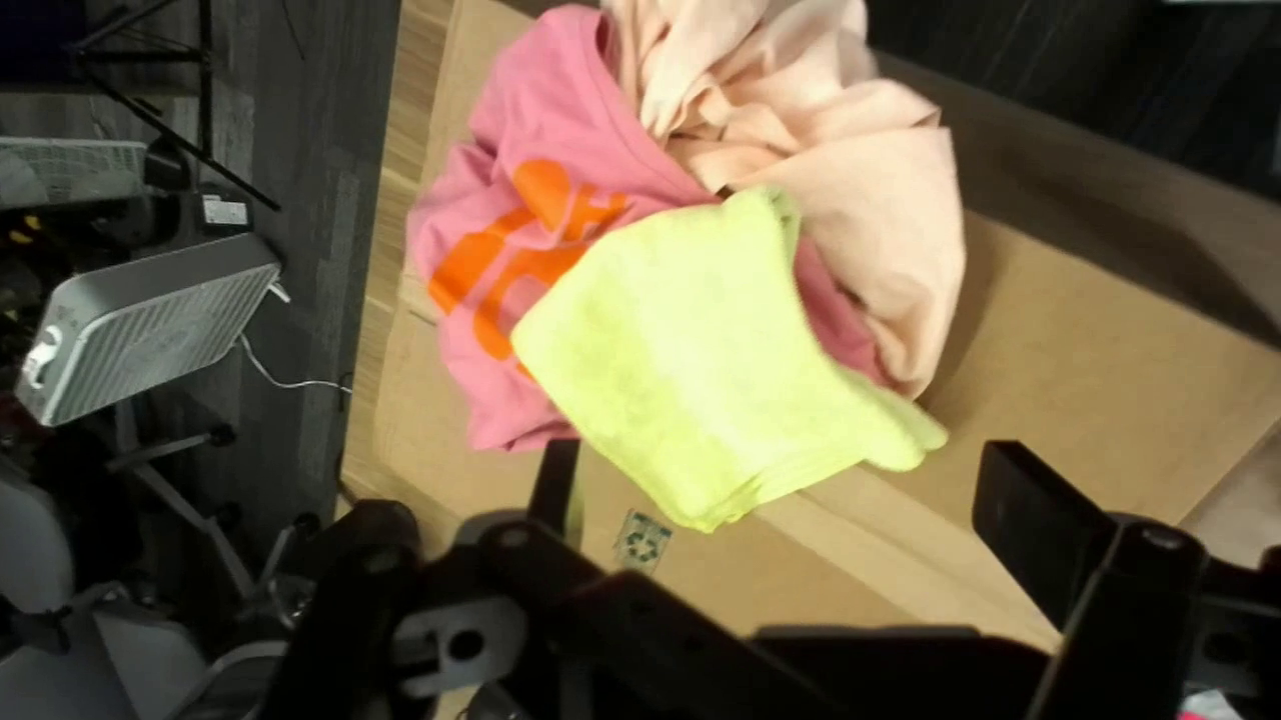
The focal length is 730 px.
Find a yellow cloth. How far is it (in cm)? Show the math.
Position in the image: (669, 351)
Endpoints: (622, 229), (795, 490)
Apparent size = sqrt((795 - 622)^2 + (490 - 229)^2) = 313 px
Actual size: about 15.4 cm
Depth = focal length * actual size / apparent size = 730 * 15.4 / 313 = 35.9 cm
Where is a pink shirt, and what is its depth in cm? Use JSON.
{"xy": [562, 173], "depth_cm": 34.9}
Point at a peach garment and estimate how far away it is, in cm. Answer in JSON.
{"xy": [763, 101], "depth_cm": 32.4}
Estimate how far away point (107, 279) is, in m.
1.65
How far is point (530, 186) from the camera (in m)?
0.35
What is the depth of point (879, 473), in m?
0.41
